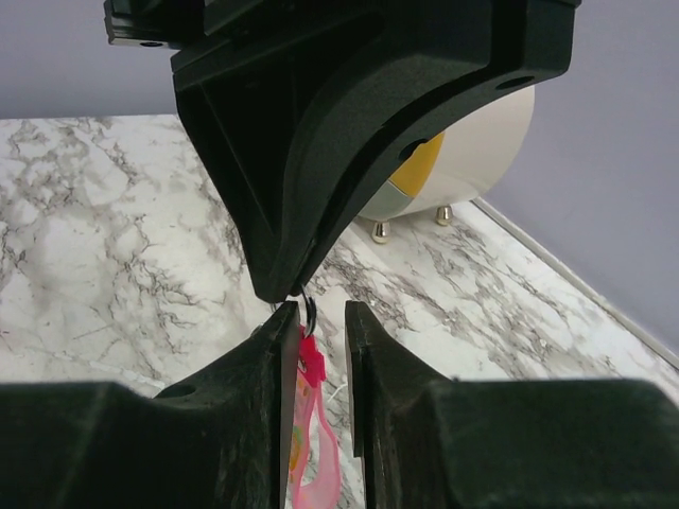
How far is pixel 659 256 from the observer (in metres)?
0.53

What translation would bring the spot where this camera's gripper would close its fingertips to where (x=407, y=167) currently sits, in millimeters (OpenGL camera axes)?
(79, 115, -302)

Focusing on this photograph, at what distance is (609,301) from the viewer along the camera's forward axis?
579 mm

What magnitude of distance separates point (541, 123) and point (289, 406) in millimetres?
640

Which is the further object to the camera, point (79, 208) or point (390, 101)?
point (79, 208)

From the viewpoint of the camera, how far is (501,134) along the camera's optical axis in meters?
0.48

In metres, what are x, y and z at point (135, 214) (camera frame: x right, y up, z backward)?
(-0.235, 0.048, -0.473)

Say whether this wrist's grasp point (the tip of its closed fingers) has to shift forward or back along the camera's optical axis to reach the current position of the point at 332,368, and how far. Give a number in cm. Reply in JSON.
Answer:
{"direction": "forward", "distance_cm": 23.5}

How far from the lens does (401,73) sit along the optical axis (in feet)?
0.23

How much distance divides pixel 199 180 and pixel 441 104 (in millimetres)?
510

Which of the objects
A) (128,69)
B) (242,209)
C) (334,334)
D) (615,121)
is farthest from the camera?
(128,69)

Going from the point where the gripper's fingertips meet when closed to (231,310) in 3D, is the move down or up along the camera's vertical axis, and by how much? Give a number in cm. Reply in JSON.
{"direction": "down", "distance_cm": 3.4}

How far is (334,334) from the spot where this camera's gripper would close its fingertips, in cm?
27.2

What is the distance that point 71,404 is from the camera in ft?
0.11

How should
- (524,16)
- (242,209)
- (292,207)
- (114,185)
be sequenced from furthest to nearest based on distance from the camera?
(114,185) > (242,209) > (292,207) > (524,16)

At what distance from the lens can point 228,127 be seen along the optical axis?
4.75 inches

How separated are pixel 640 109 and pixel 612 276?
8.71 inches

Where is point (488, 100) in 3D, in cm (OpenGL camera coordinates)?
(3.5, 3.7, -9.8)

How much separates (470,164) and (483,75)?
1.397 ft

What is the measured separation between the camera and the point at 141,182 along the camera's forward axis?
51.9 centimetres

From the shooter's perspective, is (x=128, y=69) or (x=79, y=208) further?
(x=128, y=69)

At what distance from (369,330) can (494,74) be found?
0.217 ft

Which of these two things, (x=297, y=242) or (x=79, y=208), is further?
(x=79, y=208)

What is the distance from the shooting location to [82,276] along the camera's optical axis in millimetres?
391

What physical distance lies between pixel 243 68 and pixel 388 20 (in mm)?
50

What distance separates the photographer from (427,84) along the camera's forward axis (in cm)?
7.6

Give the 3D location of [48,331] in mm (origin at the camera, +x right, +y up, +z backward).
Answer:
(-243, -62, -342)
